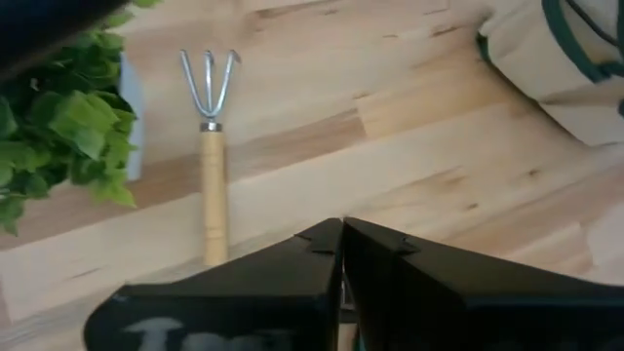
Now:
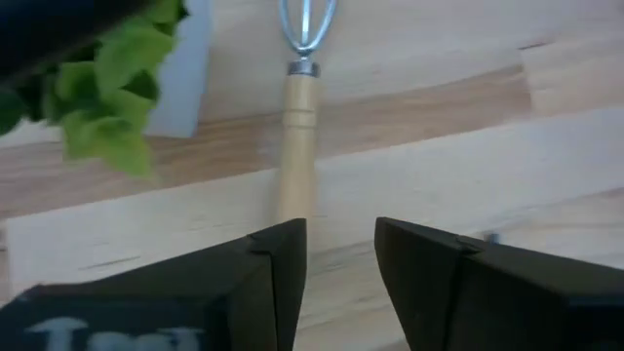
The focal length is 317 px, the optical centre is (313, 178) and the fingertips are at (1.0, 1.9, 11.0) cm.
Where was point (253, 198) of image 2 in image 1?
[187, 214]
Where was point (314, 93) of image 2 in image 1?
[220, 142]
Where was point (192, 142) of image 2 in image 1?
[140, 181]
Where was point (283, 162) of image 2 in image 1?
[203, 189]
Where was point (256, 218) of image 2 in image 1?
[190, 228]
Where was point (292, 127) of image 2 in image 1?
[207, 165]
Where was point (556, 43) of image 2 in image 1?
[376, 93]
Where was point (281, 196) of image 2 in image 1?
[204, 211]
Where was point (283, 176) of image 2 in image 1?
[204, 198]
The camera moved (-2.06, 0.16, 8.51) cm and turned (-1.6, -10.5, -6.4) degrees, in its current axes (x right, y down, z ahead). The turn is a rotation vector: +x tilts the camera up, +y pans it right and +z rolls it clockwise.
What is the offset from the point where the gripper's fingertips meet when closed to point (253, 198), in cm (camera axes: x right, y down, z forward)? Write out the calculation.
In image 1: (187, 214)
Lens distortion: small
Corrected for the turn = (187, 214) rotated by (1.6, 10.5, 6.4) degrees = (248, 193)
Parallax in x = 248 - 253 = -5 px, too small to triangulate
Depth by eye ~ 14.9 cm
Right of the camera = (x - centre x) * depth / focal length = (253 - 313) * 14.9 / 317 = -2.8 cm
Down from the camera = (y - centre y) * depth / focal length = (198 - 178) * 14.9 / 317 = 0.9 cm
Offset = (right, down, depth) - fingertips = (-2.8, 0.9, 14.9) - (1.0, 1.9, 11.0) = (-3.8, -1.0, 3.9) cm
Between the fingers? no
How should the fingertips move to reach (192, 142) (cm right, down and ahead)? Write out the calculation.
In image 1: (140, 181)
Lens distortion: small, but the shift is too small to rely on once the turn is undone
Depth by eye ~ 15.0 cm
Right of the camera = (x - centre x) * depth / focal length = (192 - 313) * 15.0 / 317 = -5.7 cm
Down from the camera = (y - centre y) * depth / focal length = (142 - 178) * 15.0 / 317 = -1.7 cm
Offset = (right, down, depth) - fingertips = (-5.7, -1.7, 15.0) - (1.0, 1.9, 11.0) = (-6.7, -3.6, 4.0) cm
Between the fingers? no
